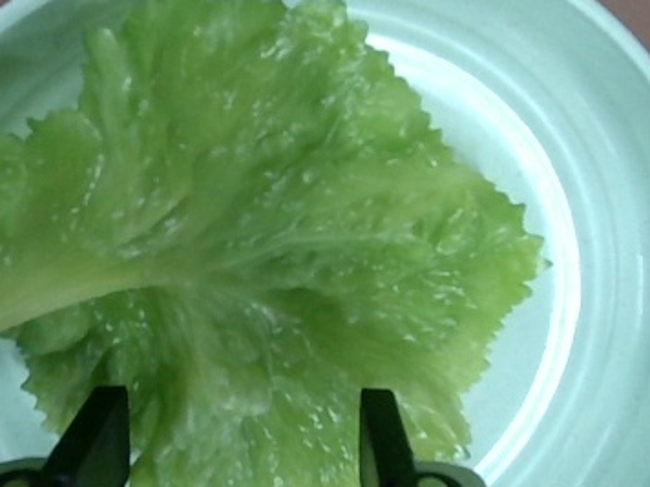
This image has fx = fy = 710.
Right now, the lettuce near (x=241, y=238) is 0.063 meters from the gripper tips.
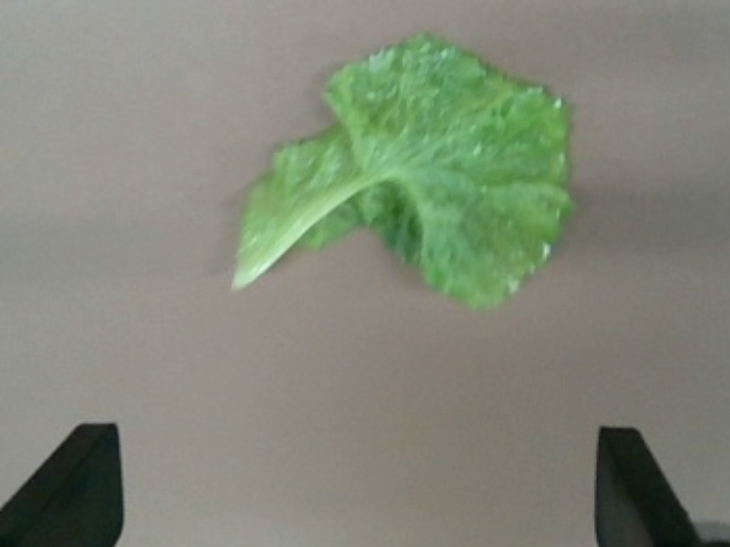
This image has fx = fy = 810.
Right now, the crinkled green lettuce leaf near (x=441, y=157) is 0.232 meters from the gripper tips.
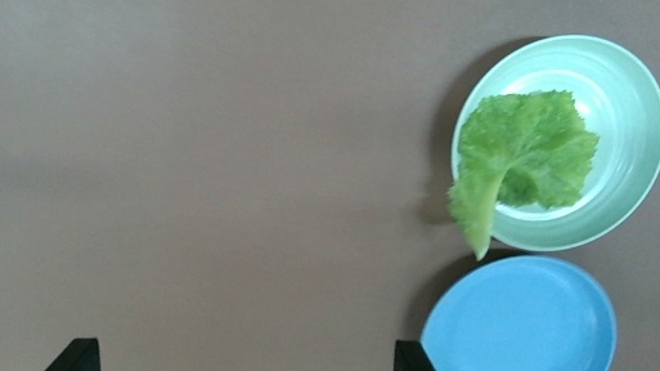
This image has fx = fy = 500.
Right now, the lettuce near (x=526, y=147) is 0.391 meters from the gripper tips.
